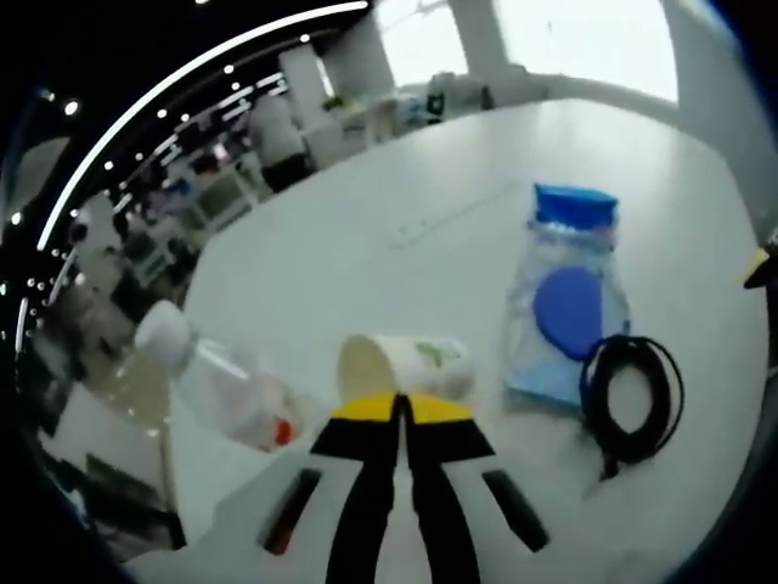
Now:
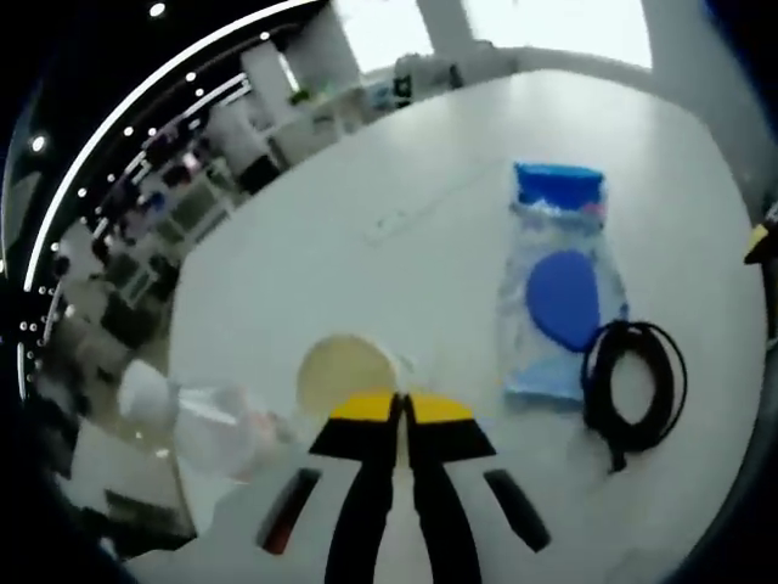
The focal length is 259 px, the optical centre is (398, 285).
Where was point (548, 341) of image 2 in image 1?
[552, 347]
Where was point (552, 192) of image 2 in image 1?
[568, 213]
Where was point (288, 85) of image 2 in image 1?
[323, 91]
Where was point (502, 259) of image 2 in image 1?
[515, 271]
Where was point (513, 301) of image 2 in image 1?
[521, 308]
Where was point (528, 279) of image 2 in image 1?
[537, 290]
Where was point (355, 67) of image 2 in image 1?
[390, 79]
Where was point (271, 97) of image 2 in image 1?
[305, 101]
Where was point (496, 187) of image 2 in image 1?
[515, 206]
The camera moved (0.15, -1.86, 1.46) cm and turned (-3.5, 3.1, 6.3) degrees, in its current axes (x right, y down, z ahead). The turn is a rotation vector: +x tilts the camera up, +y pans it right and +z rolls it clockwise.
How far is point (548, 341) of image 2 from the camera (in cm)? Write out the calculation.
Match in image 1: (552, 347)
Lens distortion: too large to triangulate
Estimated depth ≈ 18.5 cm
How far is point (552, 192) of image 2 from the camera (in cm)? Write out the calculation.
Match in image 1: (568, 213)
Lens distortion: too large to triangulate
Estimated depth ≈ 28.0 cm
